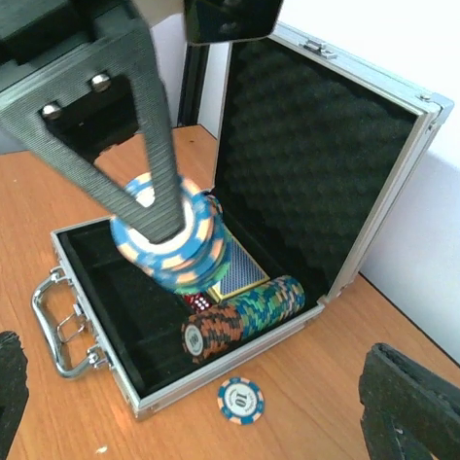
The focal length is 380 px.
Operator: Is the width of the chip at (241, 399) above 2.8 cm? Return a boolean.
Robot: True
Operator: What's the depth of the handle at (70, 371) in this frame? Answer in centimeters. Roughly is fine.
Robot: Seen from the camera, the handle at (70, 371) lies at a depth of 31 cm.
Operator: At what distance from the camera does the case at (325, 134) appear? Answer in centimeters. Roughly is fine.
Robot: The case at (325, 134) is at a depth of 31 cm.
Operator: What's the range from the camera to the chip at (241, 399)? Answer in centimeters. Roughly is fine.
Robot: Measured from the camera, the chip at (241, 399) is 32 cm away.
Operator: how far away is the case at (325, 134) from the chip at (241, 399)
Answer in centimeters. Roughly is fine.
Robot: Straight-line distance, the chip at (241, 399) to the case at (325, 134): 23 cm.
